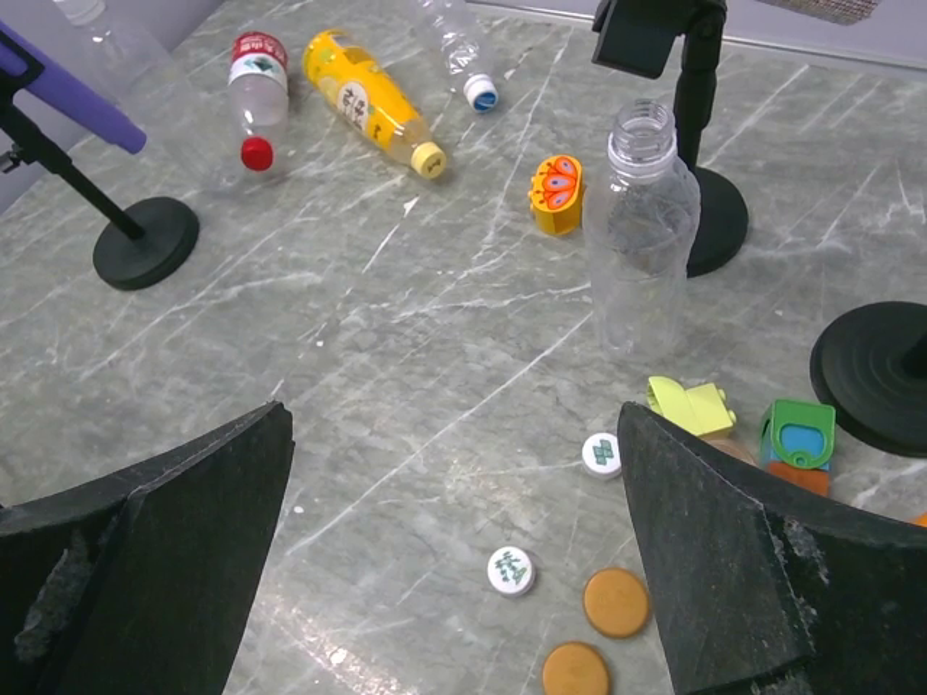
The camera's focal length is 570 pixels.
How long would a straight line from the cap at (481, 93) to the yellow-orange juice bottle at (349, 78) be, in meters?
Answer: 0.132 m
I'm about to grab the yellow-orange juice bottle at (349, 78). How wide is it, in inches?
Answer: 2.2 in
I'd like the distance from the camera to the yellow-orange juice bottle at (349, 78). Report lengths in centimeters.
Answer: 56.3 cm
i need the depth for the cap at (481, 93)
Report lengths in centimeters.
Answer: 56.5 cm
